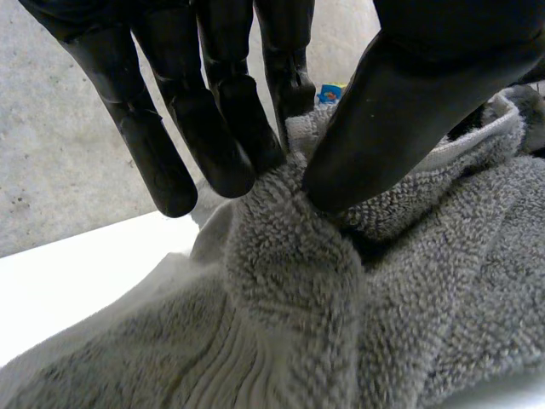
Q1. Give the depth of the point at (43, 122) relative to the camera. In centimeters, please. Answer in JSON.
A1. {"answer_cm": 53}

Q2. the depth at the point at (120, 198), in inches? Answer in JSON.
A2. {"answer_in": 25}

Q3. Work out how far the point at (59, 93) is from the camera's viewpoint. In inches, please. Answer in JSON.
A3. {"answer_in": 22}

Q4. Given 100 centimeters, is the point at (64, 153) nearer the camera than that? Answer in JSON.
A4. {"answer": true}

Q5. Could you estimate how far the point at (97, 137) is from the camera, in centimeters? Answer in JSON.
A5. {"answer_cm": 60}

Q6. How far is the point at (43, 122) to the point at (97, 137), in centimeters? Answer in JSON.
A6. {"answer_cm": 9}

